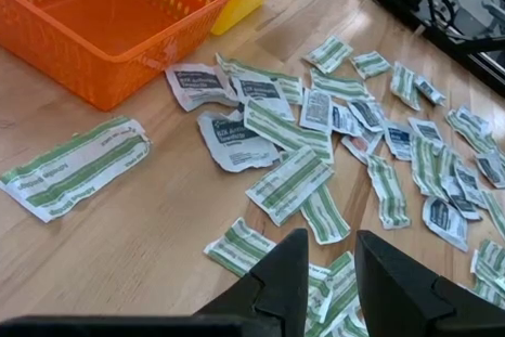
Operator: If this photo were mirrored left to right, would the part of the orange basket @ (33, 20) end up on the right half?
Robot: yes
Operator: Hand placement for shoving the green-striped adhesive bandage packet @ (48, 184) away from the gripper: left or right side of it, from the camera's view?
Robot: right
